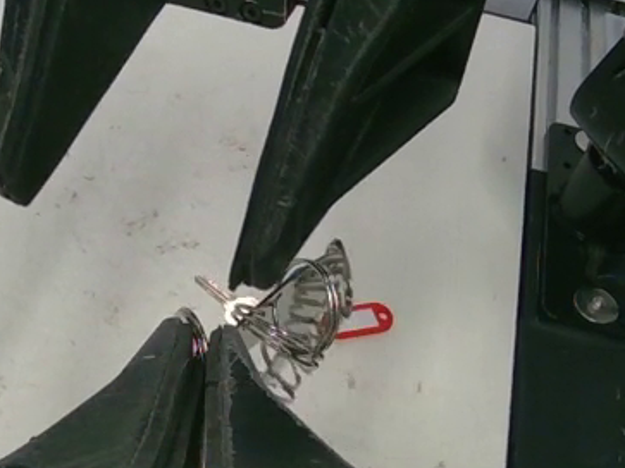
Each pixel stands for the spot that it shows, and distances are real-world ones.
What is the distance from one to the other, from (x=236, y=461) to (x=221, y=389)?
2.7 cm

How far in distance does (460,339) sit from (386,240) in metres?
0.089

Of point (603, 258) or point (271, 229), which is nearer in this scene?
point (271, 229)

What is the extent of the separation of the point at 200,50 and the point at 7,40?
50.9 centimetres

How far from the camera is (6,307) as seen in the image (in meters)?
0.453

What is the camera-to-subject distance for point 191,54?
0.635 metres

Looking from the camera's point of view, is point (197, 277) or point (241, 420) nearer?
point (241, 420)

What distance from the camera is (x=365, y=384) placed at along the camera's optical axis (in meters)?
0.464

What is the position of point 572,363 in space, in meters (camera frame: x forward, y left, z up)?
(0.499, -0.166, -0.084)

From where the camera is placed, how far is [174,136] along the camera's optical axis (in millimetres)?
570

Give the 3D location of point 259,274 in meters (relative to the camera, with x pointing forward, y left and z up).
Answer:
(0.142, 0.010, -0.008)

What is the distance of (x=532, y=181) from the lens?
60.4cm

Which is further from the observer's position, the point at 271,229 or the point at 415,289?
the point at 415,289

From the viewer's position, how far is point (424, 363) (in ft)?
1.580

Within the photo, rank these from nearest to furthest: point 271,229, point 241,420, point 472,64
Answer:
point 241,420 → point 271,229 → point 472,64

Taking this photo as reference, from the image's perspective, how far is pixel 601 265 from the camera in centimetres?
54.8

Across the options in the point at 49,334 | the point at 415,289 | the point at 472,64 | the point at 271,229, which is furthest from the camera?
the point at 472,64

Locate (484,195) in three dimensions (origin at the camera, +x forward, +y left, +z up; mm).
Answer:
(586, -129, 29)

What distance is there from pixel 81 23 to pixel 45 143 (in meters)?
0.027

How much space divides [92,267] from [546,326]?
30.5cm

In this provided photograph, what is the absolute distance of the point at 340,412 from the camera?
0.450 metres

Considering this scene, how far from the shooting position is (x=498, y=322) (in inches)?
20.20

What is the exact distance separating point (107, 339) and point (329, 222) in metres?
0.181
